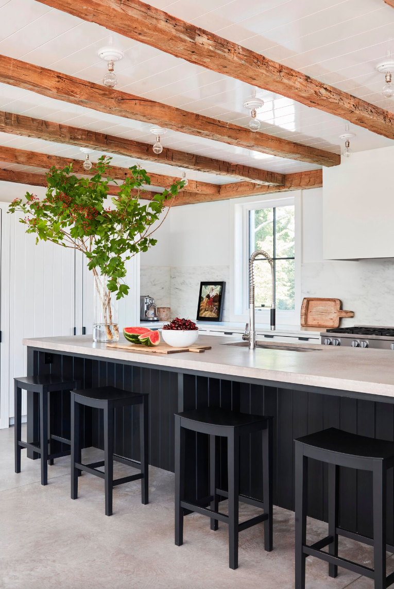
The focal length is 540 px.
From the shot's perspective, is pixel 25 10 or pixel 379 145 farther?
pixel 379 145

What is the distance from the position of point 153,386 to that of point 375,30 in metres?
2.59

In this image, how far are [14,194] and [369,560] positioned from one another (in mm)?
5074

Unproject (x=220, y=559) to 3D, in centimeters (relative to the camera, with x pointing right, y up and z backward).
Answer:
(11, -125, -254)

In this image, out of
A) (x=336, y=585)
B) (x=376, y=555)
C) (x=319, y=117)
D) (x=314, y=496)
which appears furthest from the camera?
(x=319, y=117)

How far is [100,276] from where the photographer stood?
3.79 m

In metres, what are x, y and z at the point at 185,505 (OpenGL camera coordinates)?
(-0.06, -1.03, -2.62)

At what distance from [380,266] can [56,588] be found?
14.1 feet

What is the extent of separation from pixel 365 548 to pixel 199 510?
0.85 m

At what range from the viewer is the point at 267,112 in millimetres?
3979

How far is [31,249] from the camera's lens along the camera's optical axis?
212 inches

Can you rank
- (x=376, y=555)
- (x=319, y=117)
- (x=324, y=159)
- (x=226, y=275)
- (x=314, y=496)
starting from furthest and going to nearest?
(x=226, y=275), (x=324, y=159), (x=319, y=117), (x=314, y=496), (x=376, y=555)

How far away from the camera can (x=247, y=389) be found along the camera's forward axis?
3.24 meters

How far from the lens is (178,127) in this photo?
400 centimetres

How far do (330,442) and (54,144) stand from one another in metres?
3.90

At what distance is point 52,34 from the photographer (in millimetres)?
2830

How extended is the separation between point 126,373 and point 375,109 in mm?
2648

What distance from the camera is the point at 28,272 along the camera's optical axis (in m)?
5.35

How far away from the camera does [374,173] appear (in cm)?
490

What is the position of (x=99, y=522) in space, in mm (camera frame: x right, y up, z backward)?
(-536, -1257, -2957)

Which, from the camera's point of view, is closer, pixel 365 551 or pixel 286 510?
pixel 365 551

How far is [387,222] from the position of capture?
191 inches
